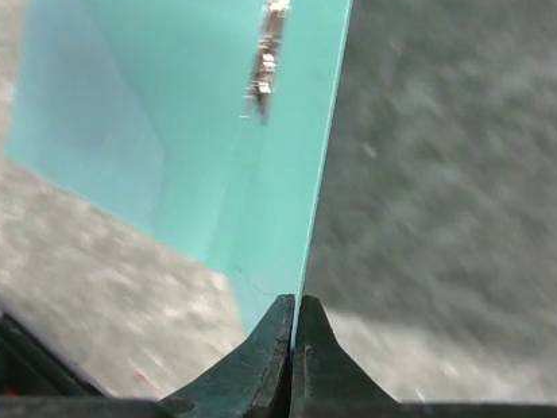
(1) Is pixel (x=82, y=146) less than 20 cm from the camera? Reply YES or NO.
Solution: NO.
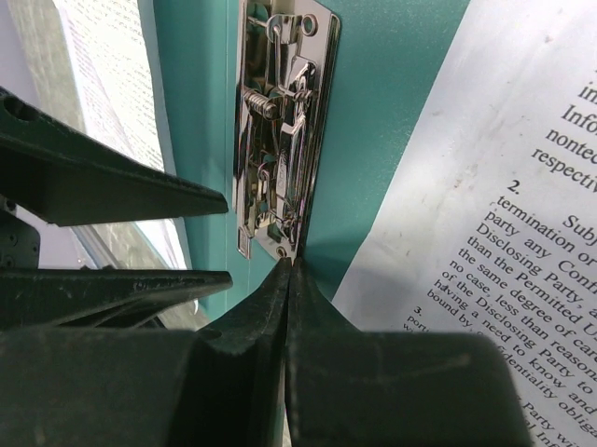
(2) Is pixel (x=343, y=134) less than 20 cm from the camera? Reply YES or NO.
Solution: YES.
